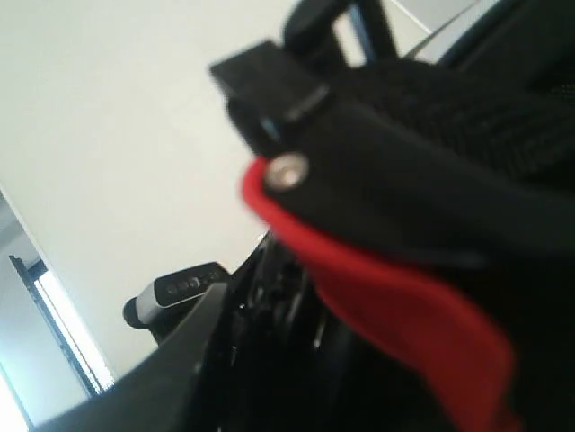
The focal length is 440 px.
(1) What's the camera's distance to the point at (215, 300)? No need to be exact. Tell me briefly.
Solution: About 104 mm from the camera.
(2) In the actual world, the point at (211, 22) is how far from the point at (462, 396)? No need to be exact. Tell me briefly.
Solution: Roughly 832 mm in a straight line.
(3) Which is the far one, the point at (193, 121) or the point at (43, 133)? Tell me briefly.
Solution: Probably the point at (43, 133).
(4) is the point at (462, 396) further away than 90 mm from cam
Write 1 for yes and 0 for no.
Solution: 0
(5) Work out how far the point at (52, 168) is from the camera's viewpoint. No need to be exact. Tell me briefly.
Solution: 893 mm, roughly.
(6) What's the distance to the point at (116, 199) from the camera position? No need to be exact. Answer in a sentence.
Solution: Its depth is about 825 mm.
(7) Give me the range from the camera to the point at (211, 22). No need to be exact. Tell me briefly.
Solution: Close to 805 mm.
